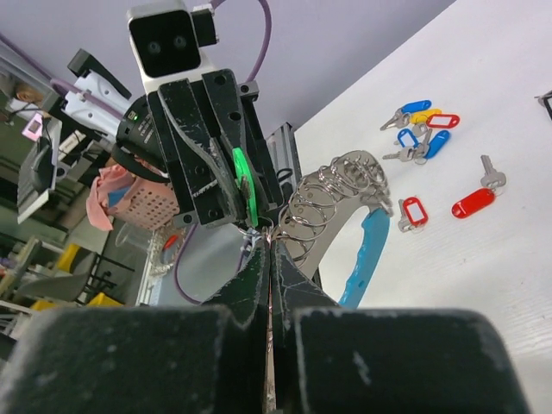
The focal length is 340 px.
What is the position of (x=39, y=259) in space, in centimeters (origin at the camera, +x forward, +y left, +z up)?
(397.5, 282.2, -60.9)

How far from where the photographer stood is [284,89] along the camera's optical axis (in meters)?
0.764

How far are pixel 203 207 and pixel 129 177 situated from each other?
2.768 feet

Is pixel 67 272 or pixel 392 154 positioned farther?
pixel 67 272

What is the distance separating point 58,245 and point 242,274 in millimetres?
5112

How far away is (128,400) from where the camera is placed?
0.029 m

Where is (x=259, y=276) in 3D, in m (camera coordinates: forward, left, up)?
(0.100, 0.005, -0.020)

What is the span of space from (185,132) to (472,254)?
33.2cm

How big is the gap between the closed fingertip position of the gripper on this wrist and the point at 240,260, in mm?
509

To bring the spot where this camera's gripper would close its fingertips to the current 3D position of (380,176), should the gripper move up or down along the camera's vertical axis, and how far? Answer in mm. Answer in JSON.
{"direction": "up", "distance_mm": 33}

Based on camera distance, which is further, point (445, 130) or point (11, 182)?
point (11, 182)

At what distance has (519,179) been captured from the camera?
370 mm

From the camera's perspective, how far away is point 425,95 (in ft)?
1.761

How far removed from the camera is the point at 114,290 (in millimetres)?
3362

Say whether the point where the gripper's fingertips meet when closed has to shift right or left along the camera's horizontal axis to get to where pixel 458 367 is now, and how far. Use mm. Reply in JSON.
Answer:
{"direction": "right", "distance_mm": 19}

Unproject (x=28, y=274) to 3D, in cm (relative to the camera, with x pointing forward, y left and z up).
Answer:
(373.0, 277.4, -74.6)

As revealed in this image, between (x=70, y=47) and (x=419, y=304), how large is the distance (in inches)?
29.70

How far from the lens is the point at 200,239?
0.841 m

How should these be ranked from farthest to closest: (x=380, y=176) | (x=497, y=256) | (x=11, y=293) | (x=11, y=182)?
(x=11, y=182)
(x=11, y=293)
(x=497, y=256)
(x=380, y=176)

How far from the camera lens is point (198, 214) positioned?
8.66 inches

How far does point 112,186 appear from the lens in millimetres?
947

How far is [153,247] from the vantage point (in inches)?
40.29

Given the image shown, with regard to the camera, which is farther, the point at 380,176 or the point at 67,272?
the point at 67,272

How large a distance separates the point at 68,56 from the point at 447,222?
2.431 ft

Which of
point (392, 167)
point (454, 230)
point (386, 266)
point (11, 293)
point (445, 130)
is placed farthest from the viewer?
point (11, 293)

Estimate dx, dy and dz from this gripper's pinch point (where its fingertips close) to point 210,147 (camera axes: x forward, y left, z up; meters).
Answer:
(0.037, 0.034, 0.051)

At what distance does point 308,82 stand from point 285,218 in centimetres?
65.9
